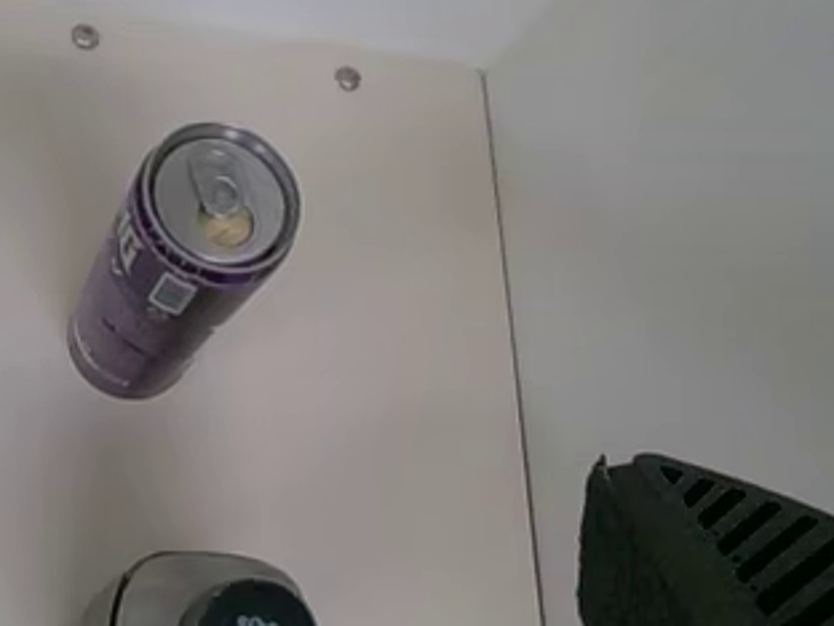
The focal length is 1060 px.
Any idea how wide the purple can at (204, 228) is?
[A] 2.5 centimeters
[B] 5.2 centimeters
[B] 5.2 centimeters
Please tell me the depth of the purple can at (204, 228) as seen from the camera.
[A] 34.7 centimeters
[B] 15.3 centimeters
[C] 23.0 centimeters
[A] 34.7 centimeters
